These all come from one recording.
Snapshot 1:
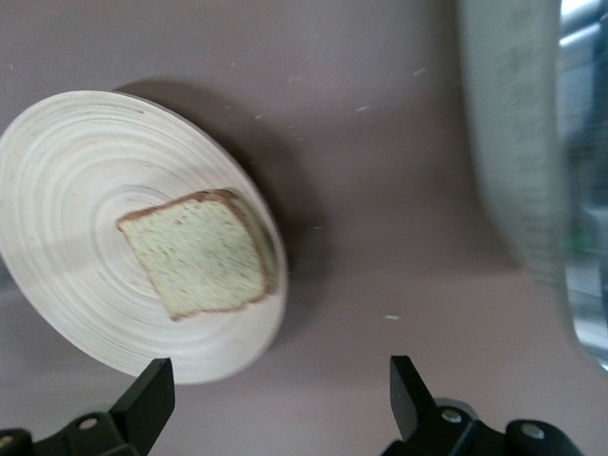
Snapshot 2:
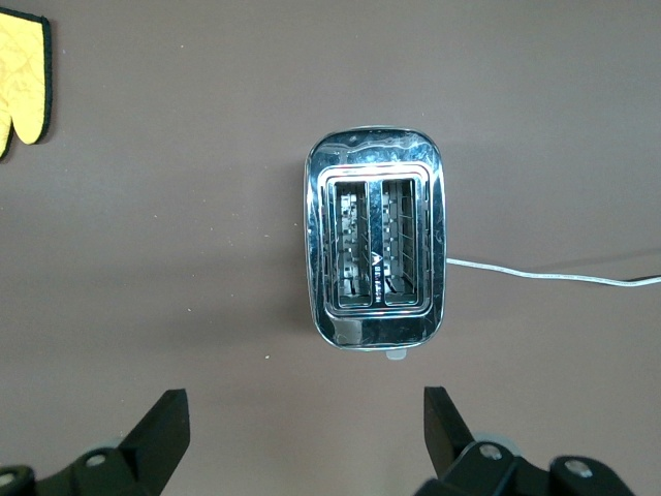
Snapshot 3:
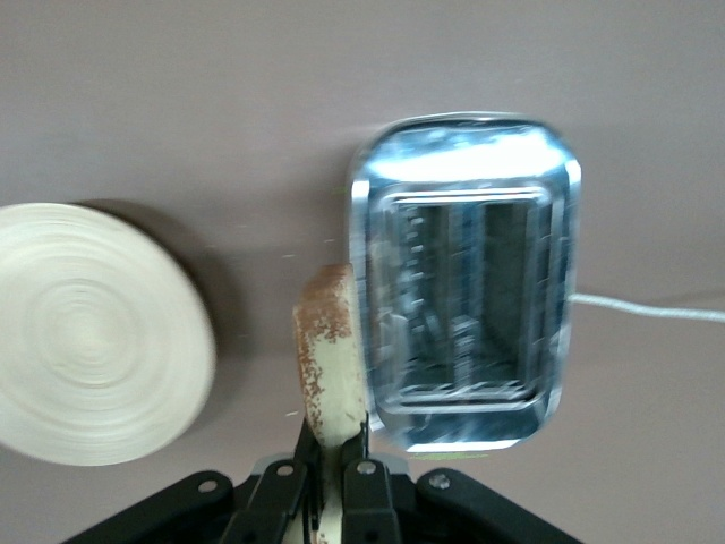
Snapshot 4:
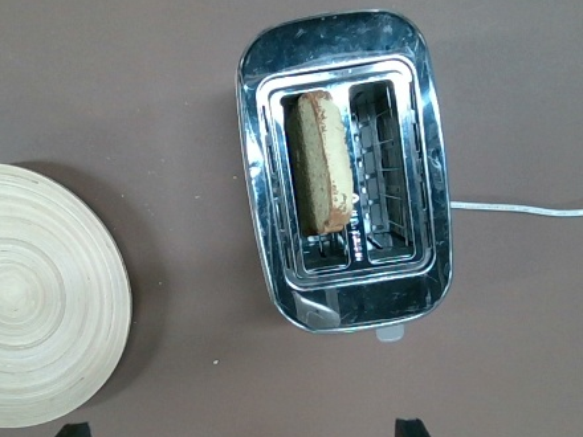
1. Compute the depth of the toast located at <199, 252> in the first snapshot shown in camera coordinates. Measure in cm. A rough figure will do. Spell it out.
Thirty-five centimetres
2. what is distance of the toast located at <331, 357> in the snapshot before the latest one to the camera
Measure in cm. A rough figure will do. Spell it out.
Thirteen centimetres
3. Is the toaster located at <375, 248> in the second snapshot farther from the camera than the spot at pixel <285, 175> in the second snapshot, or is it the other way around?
The spot at pixel <285, 175> in the second snapshot
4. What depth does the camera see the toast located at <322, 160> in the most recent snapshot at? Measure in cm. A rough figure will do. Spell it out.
Thirty-seven centimetres
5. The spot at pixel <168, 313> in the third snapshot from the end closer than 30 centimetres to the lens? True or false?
False
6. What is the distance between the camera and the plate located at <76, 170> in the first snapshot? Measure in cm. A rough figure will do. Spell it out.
Thirty-four centimetres
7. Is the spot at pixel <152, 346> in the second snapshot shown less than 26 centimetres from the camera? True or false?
False
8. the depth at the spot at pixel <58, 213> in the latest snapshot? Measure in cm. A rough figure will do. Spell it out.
Fifty-five centimetres
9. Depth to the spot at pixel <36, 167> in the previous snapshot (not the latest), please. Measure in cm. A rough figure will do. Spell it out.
Forty-five centimetres
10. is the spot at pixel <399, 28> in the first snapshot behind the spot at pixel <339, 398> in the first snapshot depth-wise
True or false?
False
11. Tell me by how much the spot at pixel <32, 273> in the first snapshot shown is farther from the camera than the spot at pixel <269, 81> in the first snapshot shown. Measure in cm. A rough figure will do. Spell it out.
Ten centimetres
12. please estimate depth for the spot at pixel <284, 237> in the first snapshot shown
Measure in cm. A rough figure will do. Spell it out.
Thirty-four centimetres
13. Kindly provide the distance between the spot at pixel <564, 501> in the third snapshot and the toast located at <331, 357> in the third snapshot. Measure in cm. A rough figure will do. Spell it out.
Fifty-seven centimetres
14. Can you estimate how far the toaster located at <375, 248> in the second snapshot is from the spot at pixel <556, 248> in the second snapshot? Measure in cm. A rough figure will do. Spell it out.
Thirty-four centimetres
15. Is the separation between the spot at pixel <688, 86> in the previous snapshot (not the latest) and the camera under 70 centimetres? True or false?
True
